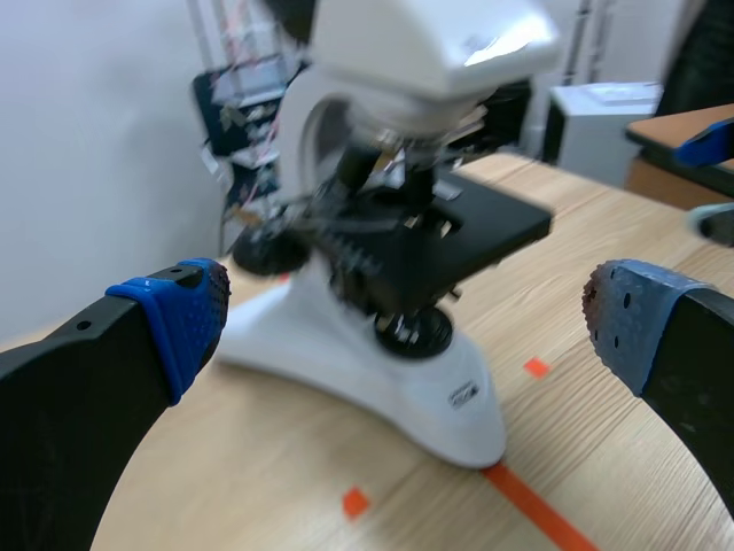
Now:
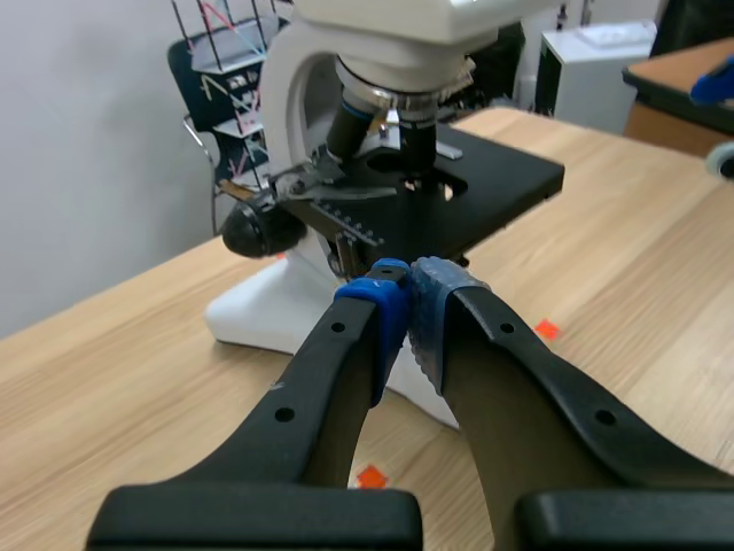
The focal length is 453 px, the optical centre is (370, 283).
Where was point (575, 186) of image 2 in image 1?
[572, 232]
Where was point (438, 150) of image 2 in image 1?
[435, 191]
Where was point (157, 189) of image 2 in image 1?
[169, 211]
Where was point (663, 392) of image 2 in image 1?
[645, 435]
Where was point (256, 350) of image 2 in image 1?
[252, 370]
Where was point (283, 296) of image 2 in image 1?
[283, 319]
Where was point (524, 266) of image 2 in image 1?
[518, 306]
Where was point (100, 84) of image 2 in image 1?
[125, 108]
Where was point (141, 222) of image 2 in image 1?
[150, 241]
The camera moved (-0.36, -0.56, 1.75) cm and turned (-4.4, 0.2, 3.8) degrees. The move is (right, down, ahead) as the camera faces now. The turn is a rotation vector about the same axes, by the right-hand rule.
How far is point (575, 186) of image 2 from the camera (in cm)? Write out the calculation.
Match in image 1: (572, 232)
Lens distortion: small
Without the rotation = (572, 232) rotated by (4.4, -0.2, -3.8) degrees = (568, 183)
Disparity in x = 568 - 575 = -7 px, too small to triangulate
Estimated depth ≈ 61.7 cm
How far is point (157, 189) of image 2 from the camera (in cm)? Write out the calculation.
Match in image 1: (169, 211)
Lens distortion: small
Without the rotation = (169, 211) rotated by (4.4, -0.2, -3.8) degrees = (159, 189)
Disparity in x = 159 - 157 = 2 px, too small to triangulate
Estimated depth ≈ 137.4 cm
